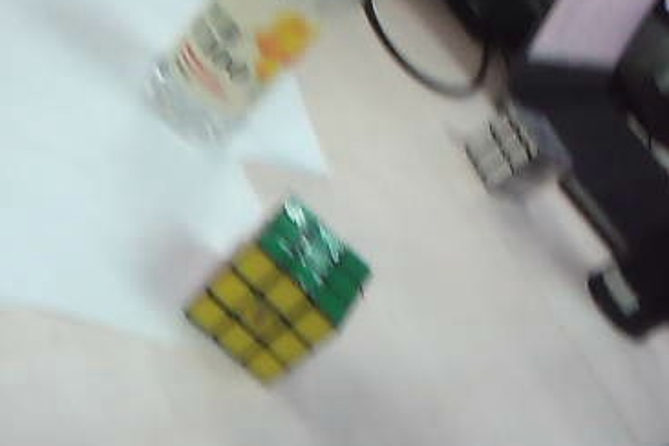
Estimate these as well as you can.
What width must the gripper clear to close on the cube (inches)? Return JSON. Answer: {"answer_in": 3.1}
